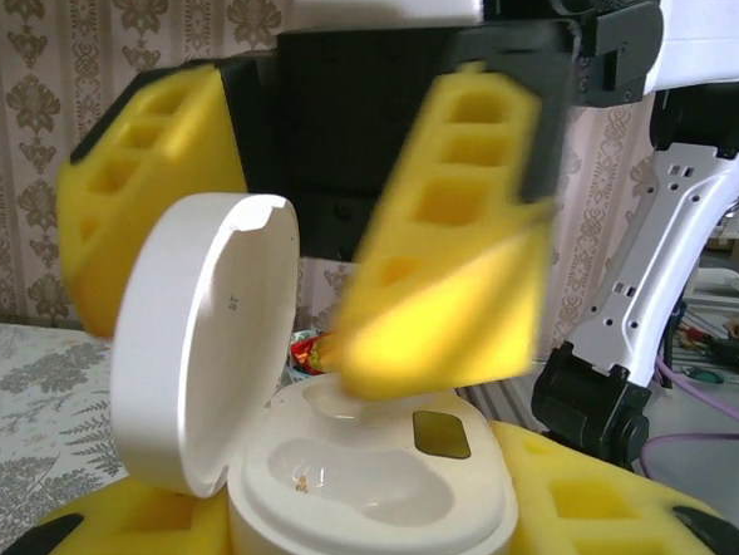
the point at (188, 108) distance from lens = 11 centimetres.
nearer item, the point at (309, 140) vs the point at (63, 93) = The point at (309, 140).
distance between the point at (528, 406) and the point at (309, 140) = 56 centimetres.
the point at (141, 187) depth estimate = 9 centimetres.
viewer distance to the point at (430, 339) = 7 centimetres.
shallower of the point at (528, 406) and the point at (360, 388) = The point at (360, 388).
the point at (430, 339) to the point at (141, 187) dist = 6 centimetres.
